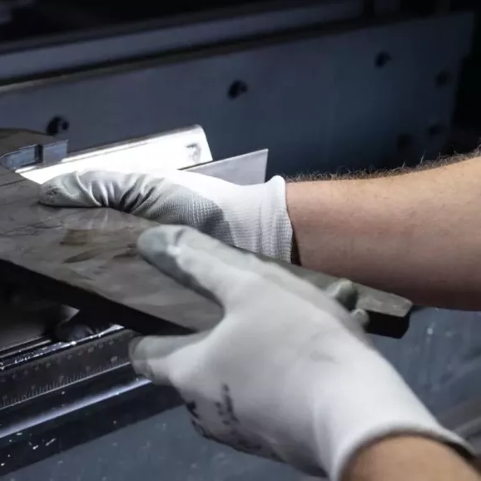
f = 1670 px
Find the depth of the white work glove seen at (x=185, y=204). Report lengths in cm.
115.1 cm
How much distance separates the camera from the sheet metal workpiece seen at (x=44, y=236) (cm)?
104.5 cm
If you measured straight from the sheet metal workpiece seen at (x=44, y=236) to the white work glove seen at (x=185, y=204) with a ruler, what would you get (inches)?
5.8 in
